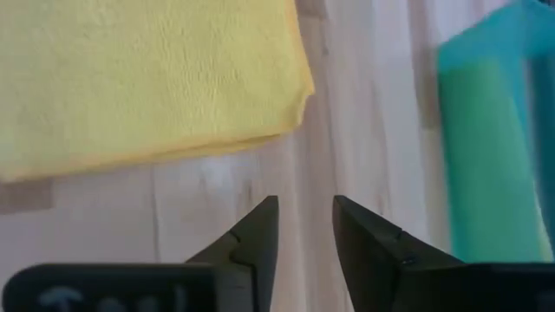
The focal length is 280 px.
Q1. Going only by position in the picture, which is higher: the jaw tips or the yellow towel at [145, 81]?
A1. the yellow towel at [145, 81]

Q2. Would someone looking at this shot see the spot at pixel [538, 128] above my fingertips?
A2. yes

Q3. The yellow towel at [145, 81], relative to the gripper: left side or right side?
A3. left

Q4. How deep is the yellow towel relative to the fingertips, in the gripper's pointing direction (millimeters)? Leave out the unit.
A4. 60

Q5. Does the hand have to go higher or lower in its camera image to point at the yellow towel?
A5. up

